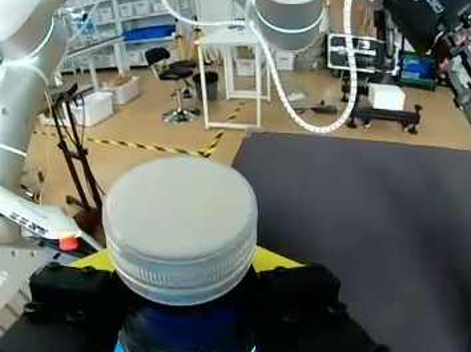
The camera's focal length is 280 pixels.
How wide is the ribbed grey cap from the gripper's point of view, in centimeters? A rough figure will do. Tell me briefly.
The ribbed grey cap: about 4 cm.
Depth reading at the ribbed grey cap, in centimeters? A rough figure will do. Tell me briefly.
Close to 7 cm.
